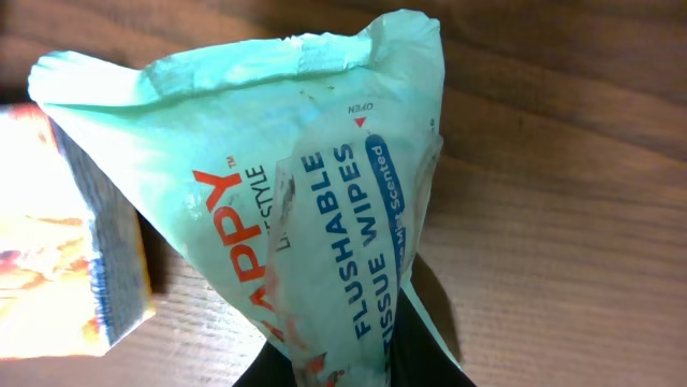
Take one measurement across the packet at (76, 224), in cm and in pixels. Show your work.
Real span ~ 6.1 cm
Edges: (76, 146), (76, 354)
Span in the image = 354 - 146 = 208 px
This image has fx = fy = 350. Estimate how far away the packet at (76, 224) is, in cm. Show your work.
Depth = focal length * real span / span in the image = 350 * 6.1 / 208 = 10.3 cm
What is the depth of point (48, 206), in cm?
9.7
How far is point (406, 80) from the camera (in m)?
0.09
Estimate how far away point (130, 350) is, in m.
0.13
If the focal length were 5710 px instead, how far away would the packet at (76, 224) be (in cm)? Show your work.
Depth = focal length * real span / span in the image = 5710 * 6.1 / 208 = 167.5 cm
